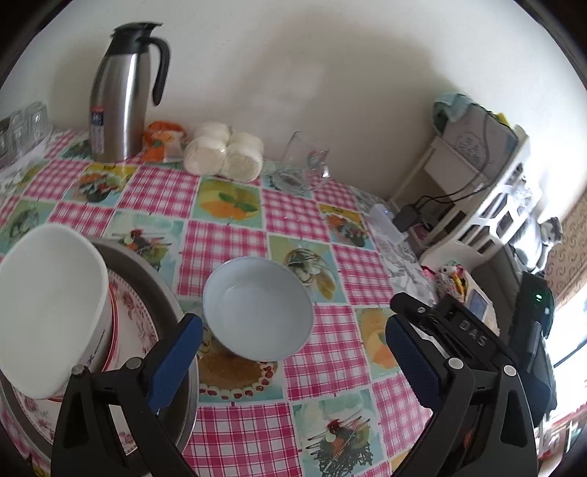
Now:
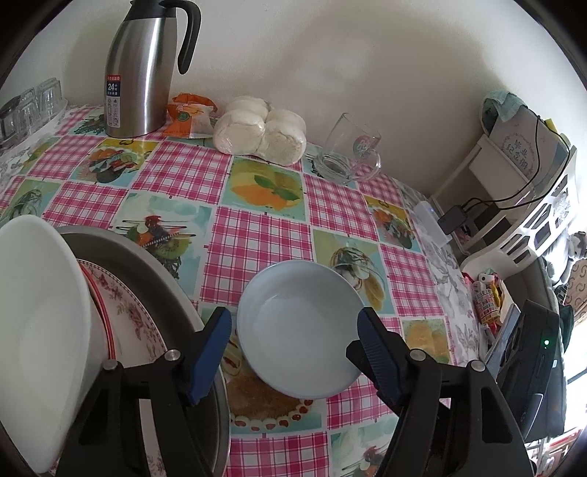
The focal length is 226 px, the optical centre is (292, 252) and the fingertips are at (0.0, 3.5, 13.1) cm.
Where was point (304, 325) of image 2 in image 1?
[259, 309]
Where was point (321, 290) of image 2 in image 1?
[273, 282]
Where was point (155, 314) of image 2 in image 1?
[143, 297]
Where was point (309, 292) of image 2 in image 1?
[263, 283]
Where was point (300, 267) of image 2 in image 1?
[254, 263]
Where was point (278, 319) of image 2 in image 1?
[237, 304]
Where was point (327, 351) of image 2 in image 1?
[283, 331]
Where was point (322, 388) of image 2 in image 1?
[281, 361]
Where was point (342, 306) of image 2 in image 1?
[292, 295]
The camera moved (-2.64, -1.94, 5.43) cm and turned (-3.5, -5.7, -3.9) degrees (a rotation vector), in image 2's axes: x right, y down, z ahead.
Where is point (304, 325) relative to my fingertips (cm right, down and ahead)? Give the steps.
Same point in image 1: (259, 309)
Lens distortion: small
Corrected for the turn = (259, 309) rotated by (3.5, 5.7, 3.9) degrees = (279, 292)
Shift in y = 292 - 325 = -33 px
Pixels from centre = 292 - 252 = 40 px
Depth = (focal length · move down - pixels from centre · move ahead) / shift = (226 · (-1.94) - 40 · 5.43) / (-33) = (-438.44 - 217.2) / (-33) = -655.64 / (-33) = 19.9 cm
Right of the camera ≈ 1.1 cm
Down from the camera ≈ 6.7 cm
From the fingertips = (right, down, depth) - fingertips = (1.1, 6.7, 19.9) - (0.0, 3.5, 13.1) = (1.1, 3.2, 6.8) cm
Between the fingers? no
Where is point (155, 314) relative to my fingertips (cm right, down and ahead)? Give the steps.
Same point in image 1: (143, 297)
Lens distortion: large, but it has little effect on this depth
Corrected for the turn = (143, 297) rotated by (3.5, 5.7, 3.9) degrees = (172, 272)
Shift in y = 272 - 314 = -42 px
Pixels from centre = 272 - 252 = 20 px
Depth = (focal length · move down - pixels from centre · move ahead) / shift = (226 · (-1.94) - 20 · 5.43) / (-42) = (-438.44 - 108.6) / (-42) = -547.04 / (-42) = 13.0 cm
Right of the camera ≈ -9.4 cm
Down from the camera ≈ 4.2 cm
From the fingertips = (right, down, depth) - fingertips = (-9.4, 4.2, 13.0) - (0.0, 3.5, 13.1) = (-9.4, 0.7, -0.1) cm
Between the fingers? no
